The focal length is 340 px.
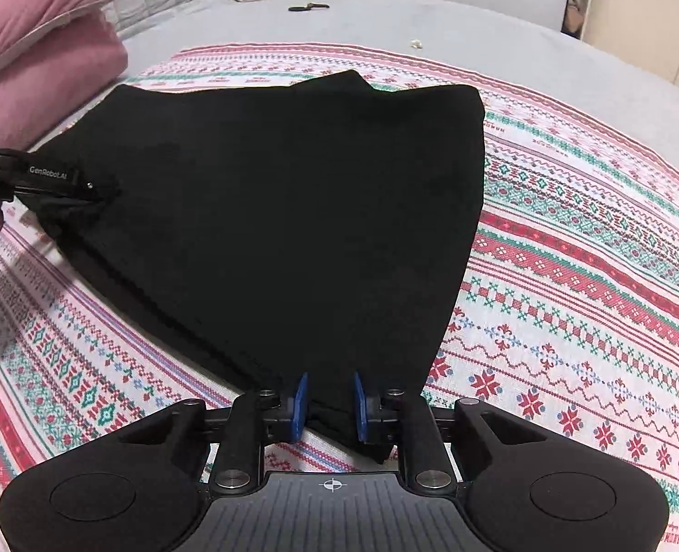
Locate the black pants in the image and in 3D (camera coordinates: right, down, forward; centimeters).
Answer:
[288,199], at (-3.5, -5.3, 22.8)

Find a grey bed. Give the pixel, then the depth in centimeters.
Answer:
(494, 30), 63.6 centimeters

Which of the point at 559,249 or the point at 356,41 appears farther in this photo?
the point at 356,41

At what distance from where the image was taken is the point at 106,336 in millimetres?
178

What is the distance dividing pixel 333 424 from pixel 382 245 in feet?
0.359

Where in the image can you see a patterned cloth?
(586, 236)

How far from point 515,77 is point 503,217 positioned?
35.9 cm

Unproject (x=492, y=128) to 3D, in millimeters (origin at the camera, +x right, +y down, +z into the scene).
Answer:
(158, -154, 301)

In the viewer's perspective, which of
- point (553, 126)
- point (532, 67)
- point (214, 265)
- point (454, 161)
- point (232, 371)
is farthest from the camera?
point (532, 67)

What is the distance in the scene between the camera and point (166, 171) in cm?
25.9

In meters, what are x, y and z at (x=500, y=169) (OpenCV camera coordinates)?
(0.140, -0.094, 0.262)

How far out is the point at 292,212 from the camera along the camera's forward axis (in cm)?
22.1

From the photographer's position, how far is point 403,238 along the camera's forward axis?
0.677 feet

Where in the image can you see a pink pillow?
(45, 57)

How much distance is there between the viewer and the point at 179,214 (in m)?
0.228

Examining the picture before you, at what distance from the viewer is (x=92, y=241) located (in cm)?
21.7

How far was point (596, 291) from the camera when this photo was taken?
188mm

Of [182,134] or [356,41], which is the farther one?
[356,41]

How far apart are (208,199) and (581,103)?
54.5cm

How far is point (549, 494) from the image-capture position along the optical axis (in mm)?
43

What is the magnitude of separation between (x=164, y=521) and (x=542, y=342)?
0.657 ft
